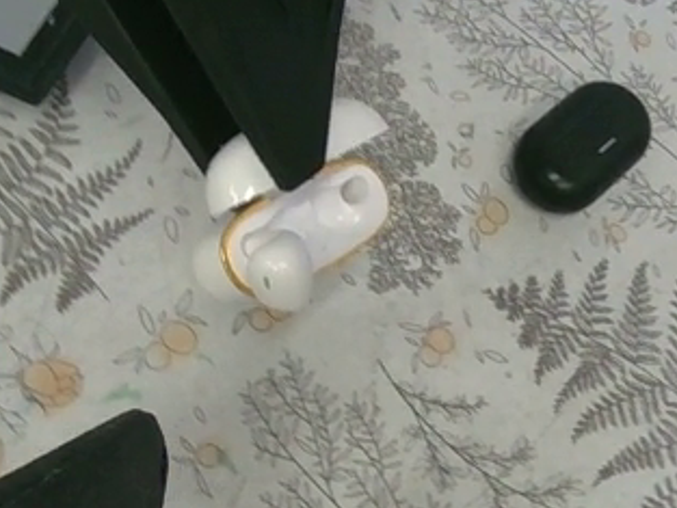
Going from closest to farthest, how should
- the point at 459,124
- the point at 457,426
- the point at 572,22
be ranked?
the point at 457,426, the point at 459,124, the point at 572,22

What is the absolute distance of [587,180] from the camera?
0.361 m

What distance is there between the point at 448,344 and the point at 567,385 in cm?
4.9

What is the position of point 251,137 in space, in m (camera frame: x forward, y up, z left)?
(0.213, 0.026, 0.019)

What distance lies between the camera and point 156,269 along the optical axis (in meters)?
0.343

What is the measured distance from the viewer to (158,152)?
0.360 m

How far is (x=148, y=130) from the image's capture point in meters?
0.363

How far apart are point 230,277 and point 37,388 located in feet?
0.408

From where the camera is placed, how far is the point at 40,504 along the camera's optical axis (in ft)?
0.347

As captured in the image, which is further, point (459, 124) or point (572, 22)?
point (572, 22)

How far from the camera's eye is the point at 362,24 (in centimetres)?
39.6

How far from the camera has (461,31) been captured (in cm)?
40.3

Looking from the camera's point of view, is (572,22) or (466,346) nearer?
(466,346)

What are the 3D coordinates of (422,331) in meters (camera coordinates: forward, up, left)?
(0.349, -0.029, -0.032)

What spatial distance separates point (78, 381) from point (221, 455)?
0.054m

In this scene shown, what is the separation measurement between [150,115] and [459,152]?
0.397 feet

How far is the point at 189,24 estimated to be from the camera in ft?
0.675
